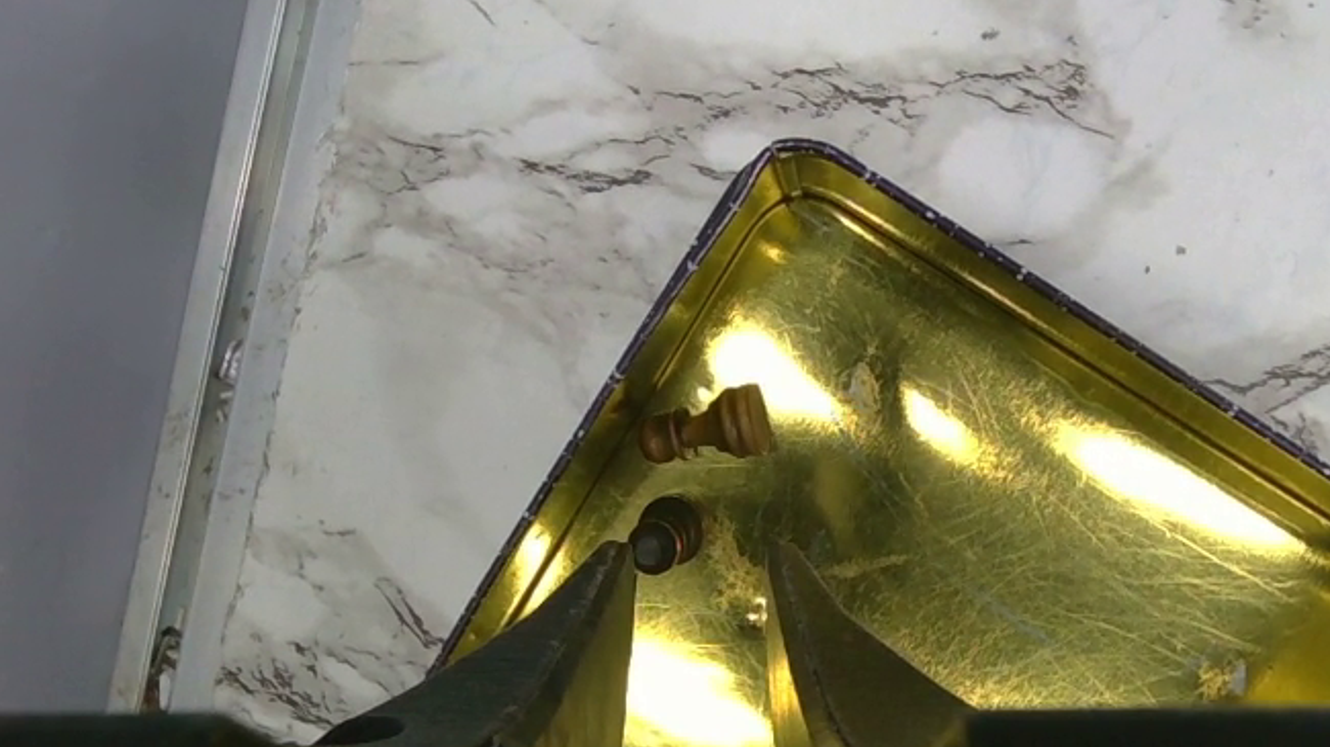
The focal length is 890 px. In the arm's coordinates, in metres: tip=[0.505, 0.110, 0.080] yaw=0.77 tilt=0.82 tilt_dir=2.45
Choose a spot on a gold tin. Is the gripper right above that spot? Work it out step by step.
Gold tin: at (1097, 549)
Spot straight below the gripper: (733, 516)
Gap right in the picture: about 0.081 m
Gap up in the picture: about -0.007 m
Picture right, in the arm's axes = (cos(yaw), sin(yaw)) = (cos(0.77), sin(0.77)) = (0.718, 0.696)
Picture up, in the arm's axes = (-sin(yaw), cos(yaw)) = (-0.696, 0.718)
Move = gap right * picture right + gap up * picture up = 0.081 * (0.718, 0.696) + (-0.007) * (-0.696, 0.718) = (0.063, 0.051) m
Target = tip + move = (0.505, 0.110) + (0.063, 0.051) = (0.568, 0.161) m
Length of the move = sqrt(0.063^2 + 0.051^2) = 0.081 m
Lined up (within 0.02 m)? 0.081 >= 0.02, so no
